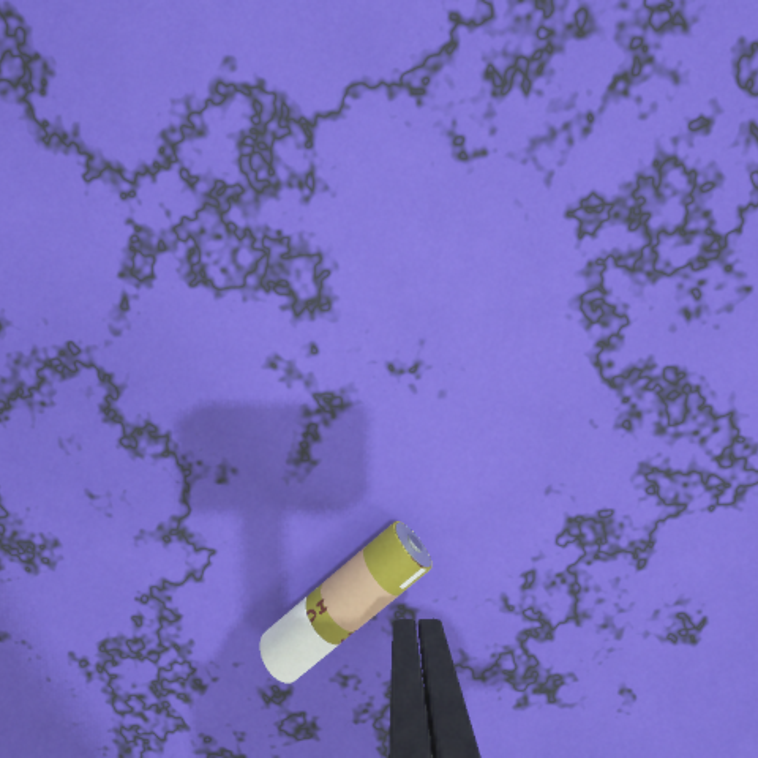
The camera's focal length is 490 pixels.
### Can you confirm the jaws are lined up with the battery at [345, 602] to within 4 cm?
yes

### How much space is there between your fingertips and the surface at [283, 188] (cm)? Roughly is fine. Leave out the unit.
15

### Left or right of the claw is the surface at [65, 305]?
left

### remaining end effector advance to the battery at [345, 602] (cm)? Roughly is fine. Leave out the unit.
3

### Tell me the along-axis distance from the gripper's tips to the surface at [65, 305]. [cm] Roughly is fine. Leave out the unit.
5

